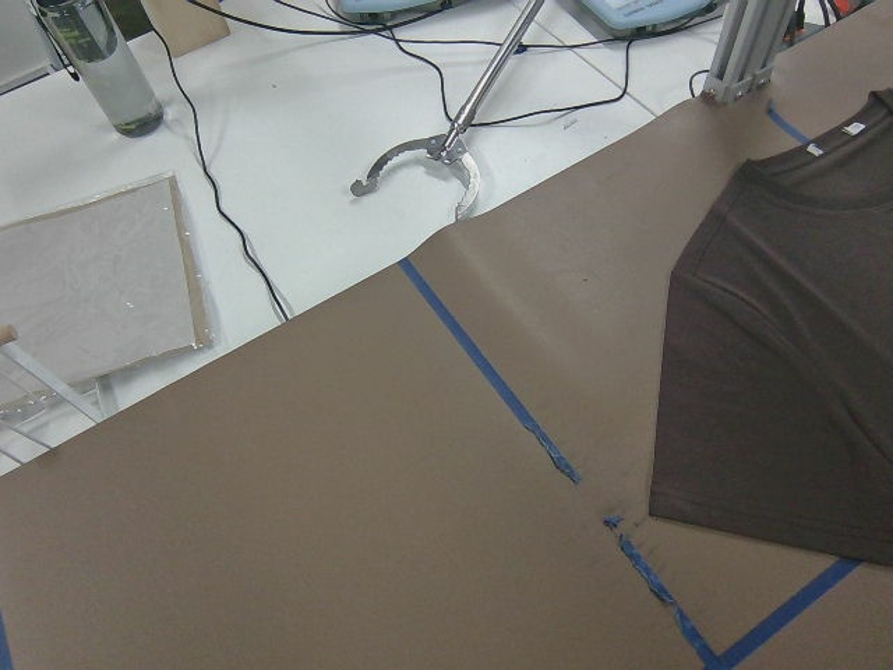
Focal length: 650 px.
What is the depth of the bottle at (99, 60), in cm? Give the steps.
True size ≈ 6.7 cm
Endpoints: (79, 74), (126, 43)
Size in the image = √((126 − 79)² + (74 − 43)²) = 56 px
Distance from the camera = focal length × true size / size in the image = 650 × 6.7 / 56 = 77.8 cm
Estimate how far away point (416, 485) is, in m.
0.488
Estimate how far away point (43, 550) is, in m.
0.486
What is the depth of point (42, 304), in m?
0.724
